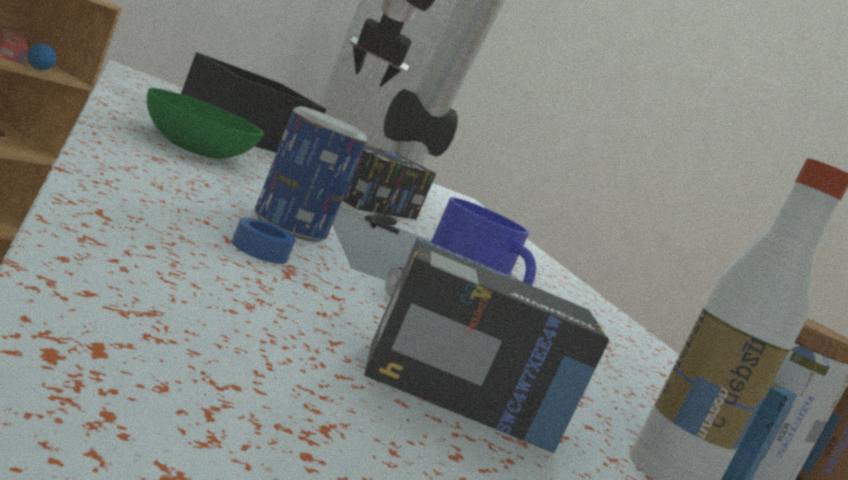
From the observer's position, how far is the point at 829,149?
3572 mm

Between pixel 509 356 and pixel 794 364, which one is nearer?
pixel 509 356

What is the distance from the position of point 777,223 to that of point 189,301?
0.376 meters

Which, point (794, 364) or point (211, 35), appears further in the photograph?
point (211, 35)

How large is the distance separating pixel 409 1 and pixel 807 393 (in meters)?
1.069

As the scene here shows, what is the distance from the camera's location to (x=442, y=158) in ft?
15.018

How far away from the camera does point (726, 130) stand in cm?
379.9

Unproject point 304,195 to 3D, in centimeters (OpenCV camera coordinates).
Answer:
(-10.8, -4.0, 76.2)

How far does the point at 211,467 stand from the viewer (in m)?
0.349

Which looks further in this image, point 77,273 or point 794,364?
point 794,364

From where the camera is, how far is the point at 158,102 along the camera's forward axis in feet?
2.995

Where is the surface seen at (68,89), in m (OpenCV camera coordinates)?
(-0.814, -0.345, 1.923)

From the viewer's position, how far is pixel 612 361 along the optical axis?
83.0 cm

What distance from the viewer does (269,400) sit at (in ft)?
1.414

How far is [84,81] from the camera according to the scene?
1894 mm

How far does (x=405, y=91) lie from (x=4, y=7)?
1168 millimetres

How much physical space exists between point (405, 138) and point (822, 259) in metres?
2.818

